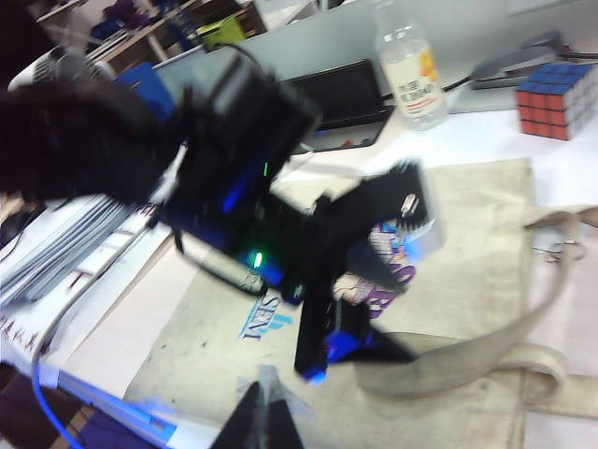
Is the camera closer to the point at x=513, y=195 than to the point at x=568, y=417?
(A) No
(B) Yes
A
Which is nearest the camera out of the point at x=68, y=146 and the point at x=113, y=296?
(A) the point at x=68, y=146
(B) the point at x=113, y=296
A
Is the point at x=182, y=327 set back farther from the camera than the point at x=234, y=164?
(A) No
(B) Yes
B
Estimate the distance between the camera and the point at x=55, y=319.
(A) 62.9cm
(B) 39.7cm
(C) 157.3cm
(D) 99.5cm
A
